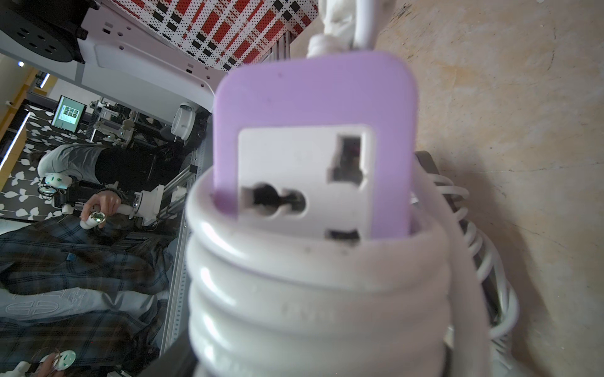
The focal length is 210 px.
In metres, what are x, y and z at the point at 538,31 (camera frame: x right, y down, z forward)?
(0.262, -0.161, 0.235)

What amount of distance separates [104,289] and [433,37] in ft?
3.878

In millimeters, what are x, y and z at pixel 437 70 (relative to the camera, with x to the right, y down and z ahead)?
(189, -153, 300)

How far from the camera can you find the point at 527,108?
0.225 meters

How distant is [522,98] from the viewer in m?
0.230

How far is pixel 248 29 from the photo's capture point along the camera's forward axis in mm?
619

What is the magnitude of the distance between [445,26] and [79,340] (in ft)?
4.140

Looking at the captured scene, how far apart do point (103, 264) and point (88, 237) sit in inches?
4.76

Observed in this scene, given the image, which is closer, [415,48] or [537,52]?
[537,52]

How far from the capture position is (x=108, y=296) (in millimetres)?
772

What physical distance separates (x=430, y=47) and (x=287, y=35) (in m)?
0.438

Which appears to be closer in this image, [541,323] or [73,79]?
[541,323]

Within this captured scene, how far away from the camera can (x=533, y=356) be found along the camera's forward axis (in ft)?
0.597

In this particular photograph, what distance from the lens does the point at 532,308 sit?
0.619 feet

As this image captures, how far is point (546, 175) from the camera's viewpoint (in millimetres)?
203

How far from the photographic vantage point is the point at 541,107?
0.715 ft

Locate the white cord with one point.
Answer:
(294, 293)

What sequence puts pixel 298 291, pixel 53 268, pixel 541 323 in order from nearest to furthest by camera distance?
1. pixel 298 291
2. pixel 541 323
3. pixel 53 268
